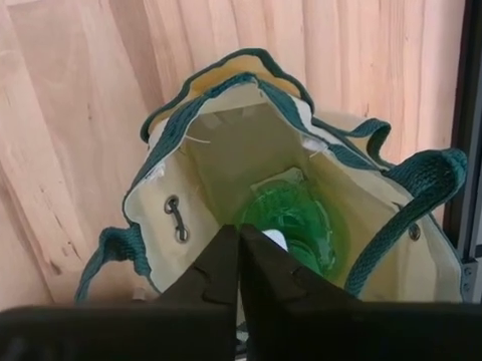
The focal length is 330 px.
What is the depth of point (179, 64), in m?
0.246
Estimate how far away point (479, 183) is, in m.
0.295
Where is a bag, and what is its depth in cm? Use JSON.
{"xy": [237, 133], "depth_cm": 26.8}
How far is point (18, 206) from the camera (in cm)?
26.8
